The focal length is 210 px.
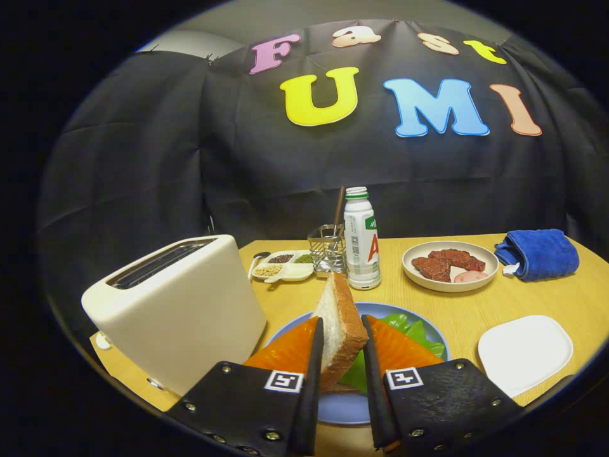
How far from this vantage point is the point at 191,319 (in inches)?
6.25

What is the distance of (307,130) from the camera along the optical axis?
696mm

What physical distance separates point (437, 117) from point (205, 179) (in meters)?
1.044

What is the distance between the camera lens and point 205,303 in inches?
7.29

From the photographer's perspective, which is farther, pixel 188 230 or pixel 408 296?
pixel 188 230

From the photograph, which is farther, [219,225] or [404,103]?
[219,225]

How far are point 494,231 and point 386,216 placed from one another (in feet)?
1.417

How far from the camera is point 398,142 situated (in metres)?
0.590

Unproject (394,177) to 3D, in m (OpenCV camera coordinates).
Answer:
(0.294, -0.199, 0.625)

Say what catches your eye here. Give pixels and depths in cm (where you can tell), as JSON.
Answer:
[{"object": "wooden table", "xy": [593, 298]}, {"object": "white toaster", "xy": [181, 304], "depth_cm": 15.3}, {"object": "white bottle", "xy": [361, 237], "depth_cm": 35.6}, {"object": "blue plate", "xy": [440, 331]}, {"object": "wire holder", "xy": [326, 251]}, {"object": "white tray", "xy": [526, 352]}]

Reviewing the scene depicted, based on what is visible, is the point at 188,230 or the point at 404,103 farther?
the point at 188,230

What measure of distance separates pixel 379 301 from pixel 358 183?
47.7 centimetres

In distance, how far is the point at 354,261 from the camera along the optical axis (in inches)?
14.89

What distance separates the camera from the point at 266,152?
0.778 metres

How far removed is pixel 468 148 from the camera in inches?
19.34

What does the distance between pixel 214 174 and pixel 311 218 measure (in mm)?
545

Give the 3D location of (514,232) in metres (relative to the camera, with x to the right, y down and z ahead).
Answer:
(0.499, 0.004, 0.305)

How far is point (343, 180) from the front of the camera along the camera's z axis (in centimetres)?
69.4
